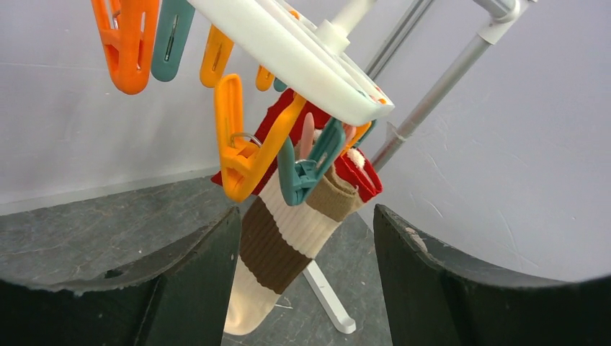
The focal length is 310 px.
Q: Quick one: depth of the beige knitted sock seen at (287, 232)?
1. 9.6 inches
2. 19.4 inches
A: 1
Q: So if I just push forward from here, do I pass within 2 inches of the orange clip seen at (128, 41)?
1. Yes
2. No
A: 2
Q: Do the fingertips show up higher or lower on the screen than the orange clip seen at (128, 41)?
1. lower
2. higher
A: 1
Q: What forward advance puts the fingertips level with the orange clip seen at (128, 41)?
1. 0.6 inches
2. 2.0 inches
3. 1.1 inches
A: 2
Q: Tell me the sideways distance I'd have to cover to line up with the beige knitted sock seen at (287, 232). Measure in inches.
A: Left 0.6 inches.
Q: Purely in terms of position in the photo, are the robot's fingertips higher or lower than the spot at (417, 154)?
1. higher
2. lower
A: 2
